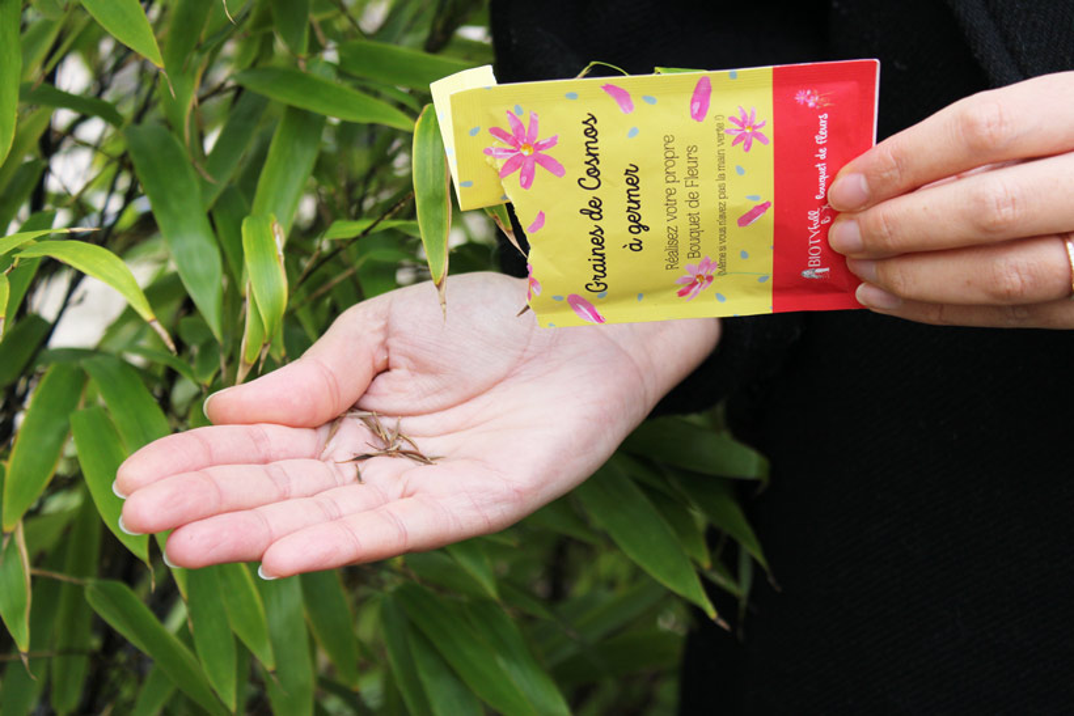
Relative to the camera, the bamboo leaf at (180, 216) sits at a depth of 40.6 cm.
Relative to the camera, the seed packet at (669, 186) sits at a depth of 33.3 cm.
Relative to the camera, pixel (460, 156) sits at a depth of 32.6 cm.
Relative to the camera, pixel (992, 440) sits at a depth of 38.9 cm.
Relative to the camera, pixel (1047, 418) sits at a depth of 37.4 cm.
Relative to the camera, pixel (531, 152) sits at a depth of 32.7 cm.
